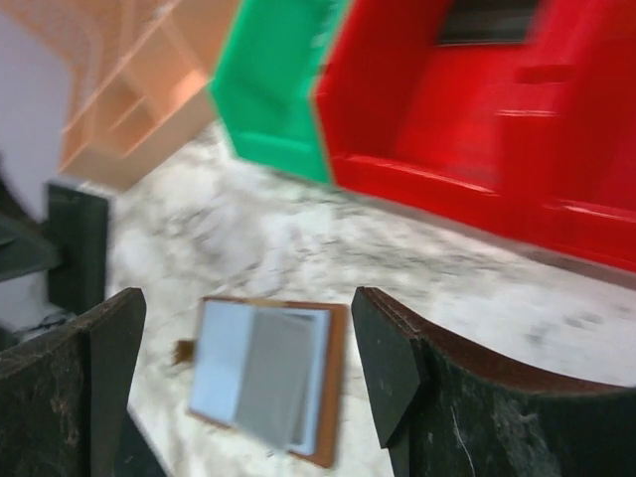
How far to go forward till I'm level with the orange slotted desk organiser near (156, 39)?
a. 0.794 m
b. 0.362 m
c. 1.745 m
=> b.
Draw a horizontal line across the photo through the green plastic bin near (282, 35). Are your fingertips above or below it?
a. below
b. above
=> a.
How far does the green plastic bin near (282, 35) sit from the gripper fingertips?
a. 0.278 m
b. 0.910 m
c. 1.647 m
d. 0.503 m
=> a.
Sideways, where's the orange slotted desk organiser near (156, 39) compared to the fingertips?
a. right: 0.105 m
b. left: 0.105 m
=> b.
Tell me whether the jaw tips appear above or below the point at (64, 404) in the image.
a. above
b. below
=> a.
